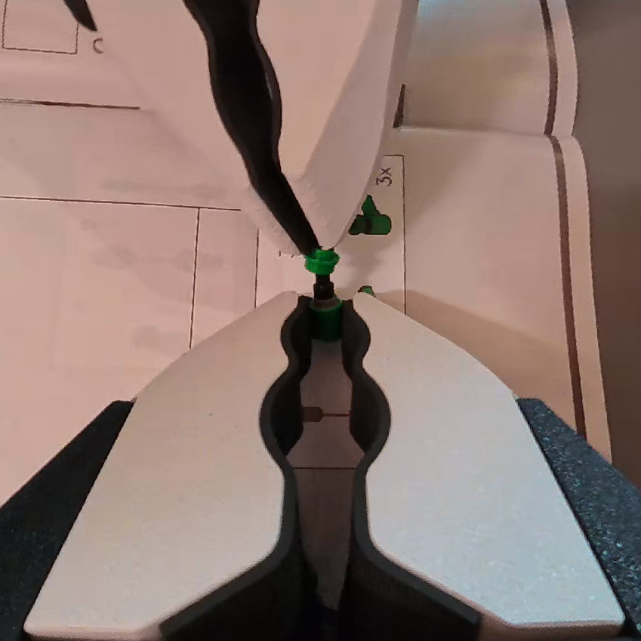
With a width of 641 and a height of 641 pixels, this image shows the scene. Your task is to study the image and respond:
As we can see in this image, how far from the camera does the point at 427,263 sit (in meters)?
0.152

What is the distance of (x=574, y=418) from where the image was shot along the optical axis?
142mm

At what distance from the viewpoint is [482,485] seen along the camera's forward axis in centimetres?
8.0

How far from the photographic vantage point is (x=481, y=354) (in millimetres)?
145

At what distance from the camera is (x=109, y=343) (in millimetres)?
141

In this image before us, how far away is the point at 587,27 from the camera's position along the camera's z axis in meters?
0.178

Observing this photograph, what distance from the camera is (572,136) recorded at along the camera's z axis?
6.53 inches

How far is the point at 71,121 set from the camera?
158 millimetres
